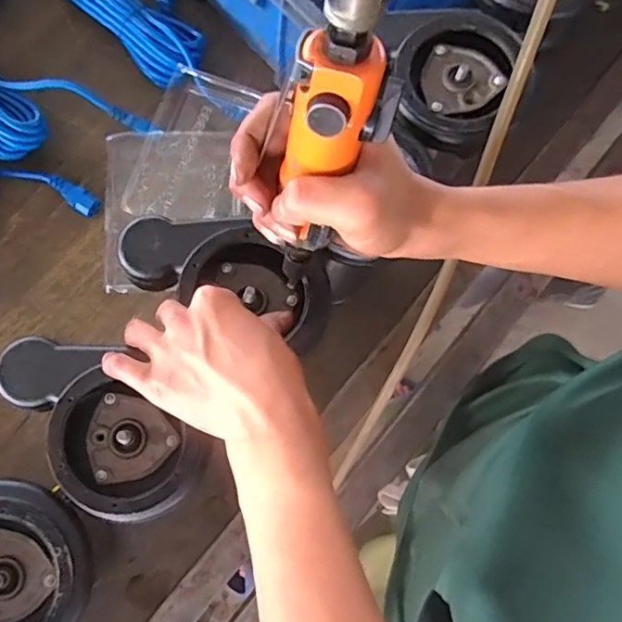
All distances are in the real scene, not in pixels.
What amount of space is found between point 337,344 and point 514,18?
0.334 metres

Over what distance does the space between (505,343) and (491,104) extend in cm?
24.3

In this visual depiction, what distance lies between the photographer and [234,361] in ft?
1.095

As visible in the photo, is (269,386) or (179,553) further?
(179,553)

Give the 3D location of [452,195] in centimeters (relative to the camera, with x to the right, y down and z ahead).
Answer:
(7.8, -6.5, 33.7)

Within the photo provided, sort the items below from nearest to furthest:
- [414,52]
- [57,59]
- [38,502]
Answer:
[38,502], [414,52], [57,59]

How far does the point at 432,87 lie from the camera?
505 millimetres

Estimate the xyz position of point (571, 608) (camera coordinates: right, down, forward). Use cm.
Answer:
(12.2, 14.2, 27.9)

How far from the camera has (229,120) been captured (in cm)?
68.0

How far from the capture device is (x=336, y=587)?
0.858 ft

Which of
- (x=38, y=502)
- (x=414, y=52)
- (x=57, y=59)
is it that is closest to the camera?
(x=38, y=502)

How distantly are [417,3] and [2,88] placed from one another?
459 mm

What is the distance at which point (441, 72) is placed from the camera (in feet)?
1.662

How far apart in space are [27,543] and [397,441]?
1.177 ft

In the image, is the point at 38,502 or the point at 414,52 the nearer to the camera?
the point at 38,502

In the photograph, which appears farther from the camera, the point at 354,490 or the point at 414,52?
the point at 354,490

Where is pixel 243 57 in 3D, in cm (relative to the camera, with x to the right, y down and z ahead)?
(-8.7, -31.0, 70.9)

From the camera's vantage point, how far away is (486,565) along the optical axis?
1.120ft

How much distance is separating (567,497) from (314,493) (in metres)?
0.147

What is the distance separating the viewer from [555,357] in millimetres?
507

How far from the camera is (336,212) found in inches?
11.36

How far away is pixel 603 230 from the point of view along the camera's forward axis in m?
0.348

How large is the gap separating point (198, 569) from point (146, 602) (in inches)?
2.29
